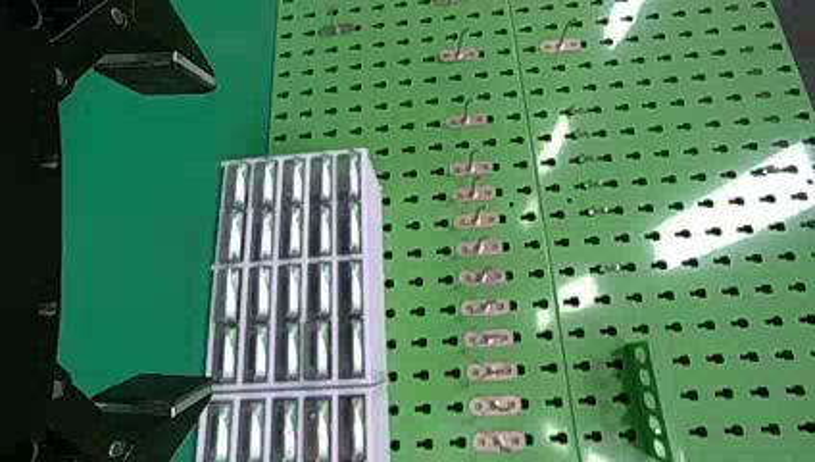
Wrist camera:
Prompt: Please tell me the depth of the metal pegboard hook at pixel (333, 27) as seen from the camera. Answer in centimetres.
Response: 87.4

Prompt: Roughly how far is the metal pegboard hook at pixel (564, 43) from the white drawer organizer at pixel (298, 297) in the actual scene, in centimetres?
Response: 69.5

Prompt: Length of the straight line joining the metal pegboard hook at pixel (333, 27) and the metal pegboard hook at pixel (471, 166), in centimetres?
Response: 43.4

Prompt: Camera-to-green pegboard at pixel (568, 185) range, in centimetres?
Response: 72.4

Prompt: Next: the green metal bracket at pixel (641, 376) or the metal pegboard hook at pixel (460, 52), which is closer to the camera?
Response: green metal bracket

